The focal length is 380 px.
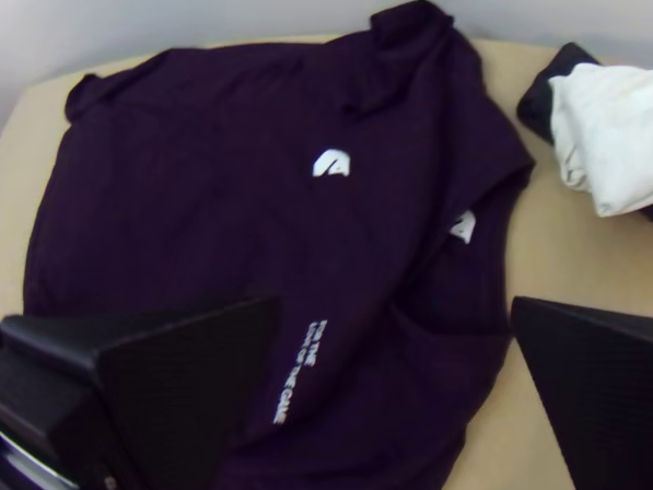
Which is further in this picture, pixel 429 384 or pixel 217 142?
pixel 217 142

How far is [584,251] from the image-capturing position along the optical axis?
0.27 meters

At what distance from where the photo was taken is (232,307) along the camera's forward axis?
84mm

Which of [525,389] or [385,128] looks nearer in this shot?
[525,389]

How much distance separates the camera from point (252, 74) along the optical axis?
0.41m

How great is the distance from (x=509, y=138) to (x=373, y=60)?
0.564ft

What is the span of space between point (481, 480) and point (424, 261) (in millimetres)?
185

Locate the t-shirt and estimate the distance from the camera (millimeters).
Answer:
(201, 211), 354 millimeters

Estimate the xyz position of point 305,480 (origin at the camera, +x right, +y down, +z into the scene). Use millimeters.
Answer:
(-24, 176, 242)

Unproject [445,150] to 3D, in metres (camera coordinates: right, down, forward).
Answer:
(0.102, -0.082, 0.306)

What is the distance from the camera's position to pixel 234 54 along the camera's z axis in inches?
16.95

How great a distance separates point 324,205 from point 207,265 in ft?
0.40

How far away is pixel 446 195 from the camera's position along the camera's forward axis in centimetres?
29.8

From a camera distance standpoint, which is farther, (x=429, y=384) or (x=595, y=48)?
(x=595, y=48)

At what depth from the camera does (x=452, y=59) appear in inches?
13.71

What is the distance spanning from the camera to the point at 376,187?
1.049 ft

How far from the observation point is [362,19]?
446 millimetres

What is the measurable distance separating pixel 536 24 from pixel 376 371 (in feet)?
1.60
